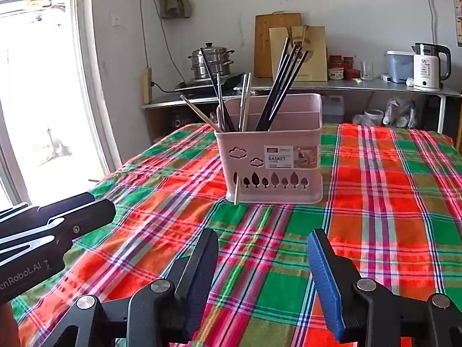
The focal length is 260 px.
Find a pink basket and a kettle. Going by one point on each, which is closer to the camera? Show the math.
Pink basket: at (275, 165), depth ≈ 35.3 cm
Kettle: at (429, 78), depth ≈ 99.3 cm
Compare the depths: 35.3 < 99.3
Closer: pink basket
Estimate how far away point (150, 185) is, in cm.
45.4
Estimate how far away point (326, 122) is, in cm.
156.0
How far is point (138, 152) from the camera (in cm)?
152.4
